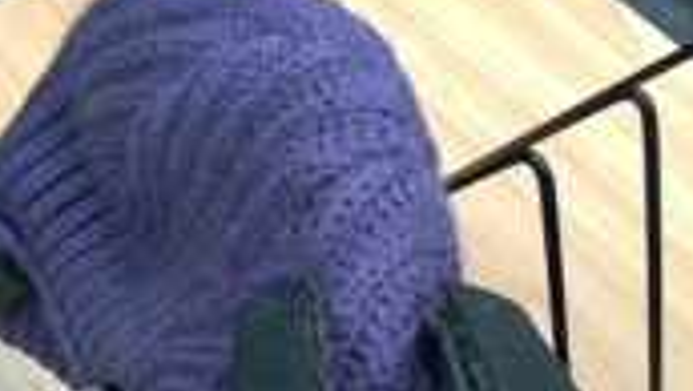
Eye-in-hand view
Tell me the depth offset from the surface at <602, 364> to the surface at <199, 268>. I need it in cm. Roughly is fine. -21
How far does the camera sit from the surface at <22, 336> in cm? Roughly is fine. 23
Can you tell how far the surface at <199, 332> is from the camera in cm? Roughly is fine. 14
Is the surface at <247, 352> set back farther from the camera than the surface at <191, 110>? no
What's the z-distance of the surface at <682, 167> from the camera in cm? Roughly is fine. 42
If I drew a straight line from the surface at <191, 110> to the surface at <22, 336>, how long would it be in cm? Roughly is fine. 13
